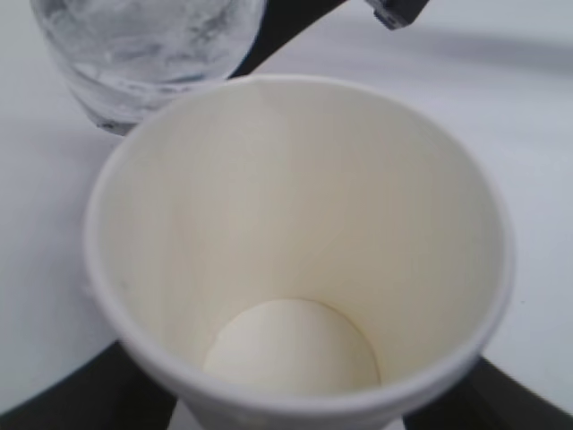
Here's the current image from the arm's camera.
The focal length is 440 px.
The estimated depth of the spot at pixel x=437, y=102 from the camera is 30.4 centimeters.
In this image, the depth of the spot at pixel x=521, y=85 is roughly 32.0 centimeters.
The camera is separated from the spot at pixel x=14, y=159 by 26.8 centimeters.
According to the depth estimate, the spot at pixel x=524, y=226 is 22.2 centimeters from the camera.
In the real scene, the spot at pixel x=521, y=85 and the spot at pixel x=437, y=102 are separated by 6.9 centimeters, point to point.
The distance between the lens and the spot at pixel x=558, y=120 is 28.8 centimeters.
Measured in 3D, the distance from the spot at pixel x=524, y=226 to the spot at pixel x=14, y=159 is 28.8 centimeters.
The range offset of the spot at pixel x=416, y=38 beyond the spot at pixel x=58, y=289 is 18.1 centimeters.
